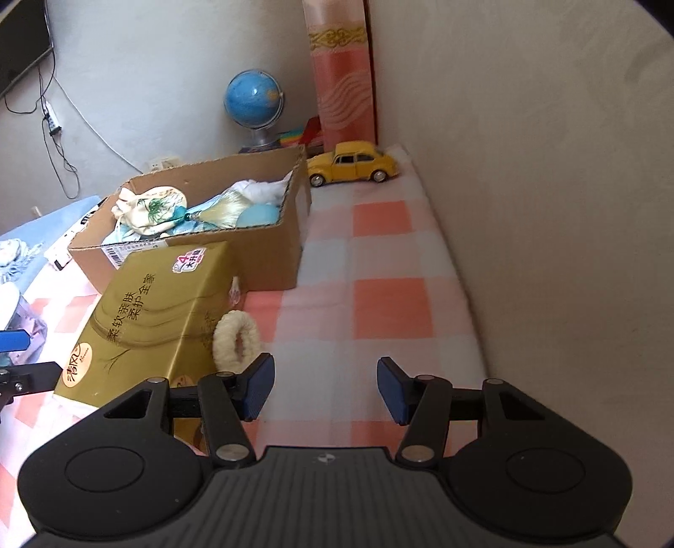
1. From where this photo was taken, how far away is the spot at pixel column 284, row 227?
The camera is 0.211 meters from the spot at pixel column 284, row 227.
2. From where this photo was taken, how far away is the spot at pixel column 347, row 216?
The camera is 0.312 meters from the spot at pixel column 347, row 216.
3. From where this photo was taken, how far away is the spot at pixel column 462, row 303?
The camera is 0.218 meters from the spot at pixel column 462, row 303.
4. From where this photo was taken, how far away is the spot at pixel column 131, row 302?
The camera is 0.173 meters from the spot at pixel column 131, row 302.
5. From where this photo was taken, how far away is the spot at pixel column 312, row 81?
The camera is 0.991 meters from the spot at pixel column 312, row 81.
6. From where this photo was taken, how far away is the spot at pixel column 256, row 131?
The camera is 1.017 meters from the spot at pixel column 256, row 131.
